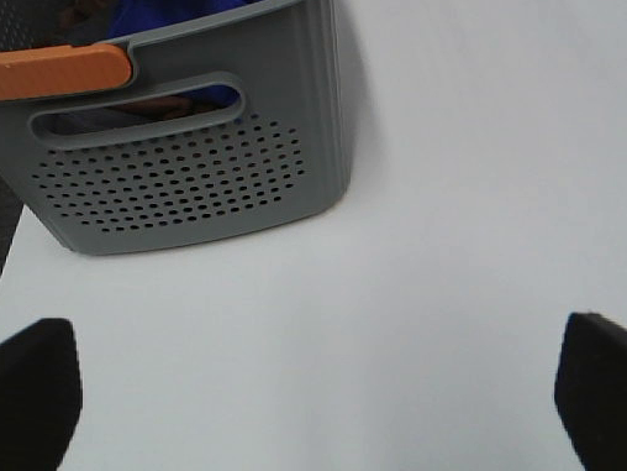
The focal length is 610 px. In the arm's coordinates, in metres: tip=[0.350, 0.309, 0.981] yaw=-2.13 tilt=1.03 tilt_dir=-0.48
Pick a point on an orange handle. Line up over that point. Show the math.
Orange handle: pixel (26, 71)
Going straight down, the gripper lands: below the image
Offset right in the image ≈ -0.152 m
Offset up in the image ≈ 0.189 m
Image right, in the arm's axes = (cos(yaw), sin(yaw)) = (cos(-2.13), sin(-2.13)) = (-0.531, -0.848)
Image up, in the arm's axes = (-sin(yaw), cos(yaw)) = (0.848, -0.531)
Move = offset right × image right + offset up × image up = -0.152 × (-0.531, -0.848) + 0.189 × (0.848, -0.531) = (0.241, 0.029) m
Goal = tip + move = (0.350, 0.309) + (0.241, 0.029) = (0.591, 0.338) m
Distance to move = √(0.241² + 0.029²) = 0.243 m
Lined up already (within 0.02 m)? 0.243 ≥ 0.02, so no
